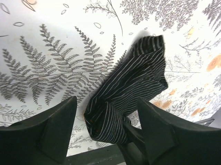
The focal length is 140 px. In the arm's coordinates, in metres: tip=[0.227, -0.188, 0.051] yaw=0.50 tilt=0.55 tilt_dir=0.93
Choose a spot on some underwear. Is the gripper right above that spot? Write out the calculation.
Underwear: at (133, 77)
Going straight down, the gripper lands at: (93, 82)
Error right in the picture ≈ 0.055 m
Error up in the picture ≈ -0.002 m
Picture right, in the arm's axes = (cos(yaw), sin(yaw)) = (cos(0.50), sin(0.50)) = (0.878, 0.479)
Picture up, in the arm's axes = (-sin(yaw), cos(yaw)) = (-0.479, 0.878)
Move = error right × picture right + error up × picture up = 0.055 × (0.878, 0.479) + (-0.002) × (-0.479, 0.878) = (0.049, 0.025) m
Goal = tip + move = (0.227, -0.188) + (0.049, 0.025) = (0.276, -0.163) m
Length of the move = √(0.049² + 0.025²) = 0.055 m
Lined up (within 0.02 m)? 0.055 ≥ 0.02, so no
